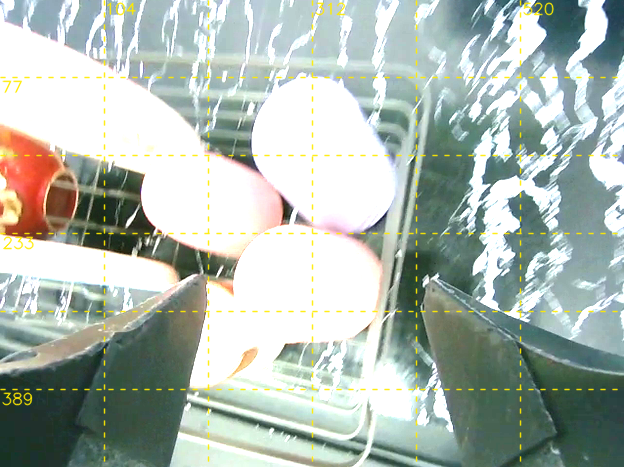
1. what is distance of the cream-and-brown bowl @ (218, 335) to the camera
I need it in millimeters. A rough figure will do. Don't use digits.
Two hundred fifty millimetres
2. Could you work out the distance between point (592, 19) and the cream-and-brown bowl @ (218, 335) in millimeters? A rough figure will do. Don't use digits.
Three hundred ninety-seven millimetres
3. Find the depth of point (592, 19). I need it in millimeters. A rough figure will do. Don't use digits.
Three hundred twenty-three millimetres
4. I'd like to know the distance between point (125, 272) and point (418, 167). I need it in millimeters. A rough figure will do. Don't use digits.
Two hundred forty-nine millimetres
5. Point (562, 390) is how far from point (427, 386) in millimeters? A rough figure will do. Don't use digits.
Two hundred eighty-two millimetres
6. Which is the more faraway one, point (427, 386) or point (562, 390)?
Point (427, 386)
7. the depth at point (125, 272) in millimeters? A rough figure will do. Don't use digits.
Two hundred thirty-seven millimetres
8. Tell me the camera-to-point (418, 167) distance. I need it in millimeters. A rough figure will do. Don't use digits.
Three hundred forty-two millimetres
